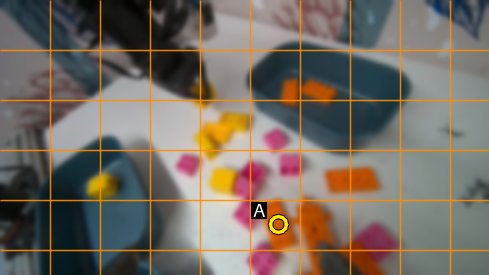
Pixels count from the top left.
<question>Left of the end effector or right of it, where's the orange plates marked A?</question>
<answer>Right.</answer>
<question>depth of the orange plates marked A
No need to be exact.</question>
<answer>Approx. 10 in.</answer>
